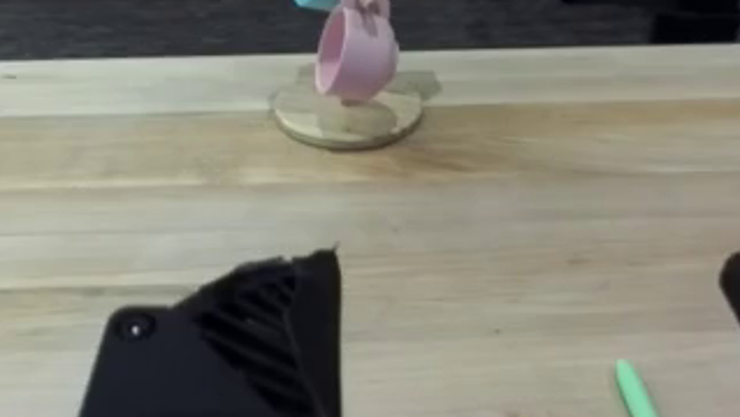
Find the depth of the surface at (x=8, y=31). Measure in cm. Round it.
approximately 273cm
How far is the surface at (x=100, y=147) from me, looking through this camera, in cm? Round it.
approximately 55cm
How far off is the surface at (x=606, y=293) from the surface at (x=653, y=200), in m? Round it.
approximately 0.09m
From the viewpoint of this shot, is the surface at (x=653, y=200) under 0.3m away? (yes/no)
no
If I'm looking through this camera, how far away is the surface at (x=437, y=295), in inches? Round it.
approximately 17in
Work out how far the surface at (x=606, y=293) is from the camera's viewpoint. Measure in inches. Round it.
approximately 17in
